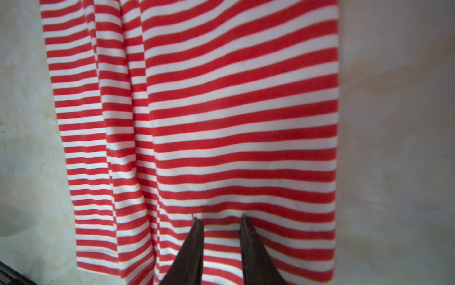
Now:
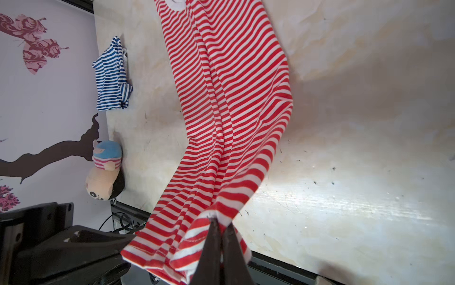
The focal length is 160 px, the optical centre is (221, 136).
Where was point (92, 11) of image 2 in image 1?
out of view
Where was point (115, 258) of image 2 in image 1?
moved
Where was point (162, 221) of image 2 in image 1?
moved
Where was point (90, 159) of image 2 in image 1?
out of view
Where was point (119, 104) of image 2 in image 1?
out of view
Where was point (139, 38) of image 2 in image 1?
out of view
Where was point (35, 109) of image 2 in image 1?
out of view
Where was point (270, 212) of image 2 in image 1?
out of view
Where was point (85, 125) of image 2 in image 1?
out of view
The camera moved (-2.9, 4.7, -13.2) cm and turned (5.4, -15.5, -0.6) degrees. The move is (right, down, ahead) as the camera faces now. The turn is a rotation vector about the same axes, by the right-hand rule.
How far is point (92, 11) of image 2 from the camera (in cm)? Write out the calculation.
Same point in image 1: out of view, so can't triangulate
Depth by eye ≈ 63.8 cm
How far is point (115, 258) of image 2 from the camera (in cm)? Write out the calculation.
Same point in image 1: it moved, so can't triangulate
Depth by eye ≈ 16.2 cm
